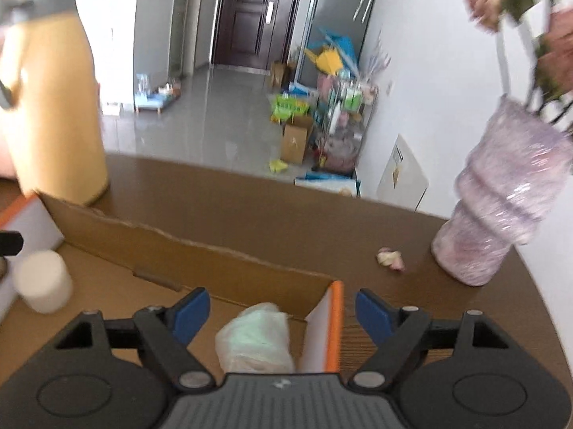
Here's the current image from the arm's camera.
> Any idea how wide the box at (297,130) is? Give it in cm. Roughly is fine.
17 cm wide.
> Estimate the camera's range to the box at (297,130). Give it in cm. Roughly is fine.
The depth is 190 cm.
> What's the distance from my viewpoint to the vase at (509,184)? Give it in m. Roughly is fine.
I'd say 0.26 m.
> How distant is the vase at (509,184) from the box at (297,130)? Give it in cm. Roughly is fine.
They're about 174 cm apart.
